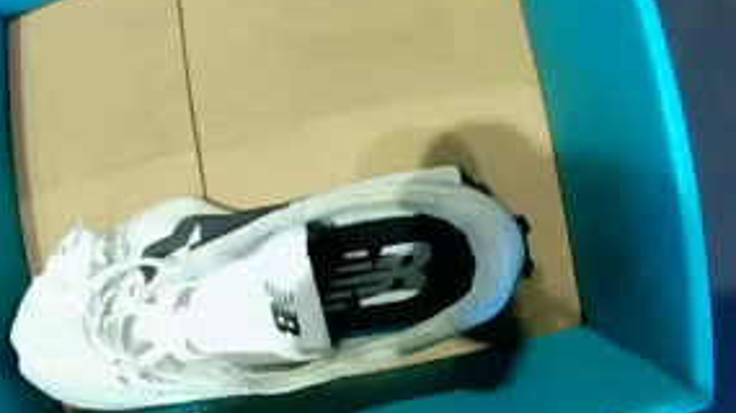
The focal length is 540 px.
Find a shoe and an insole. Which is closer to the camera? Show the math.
Shoe: at (202, 303), depth: about 22.7 cm
Insole: at (386, 272), depth: about 27.1 cm
Depths: 22.7 < 27.1
Closer: shoe
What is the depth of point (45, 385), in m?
0.249
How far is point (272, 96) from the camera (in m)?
0.311
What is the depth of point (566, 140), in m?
0.292
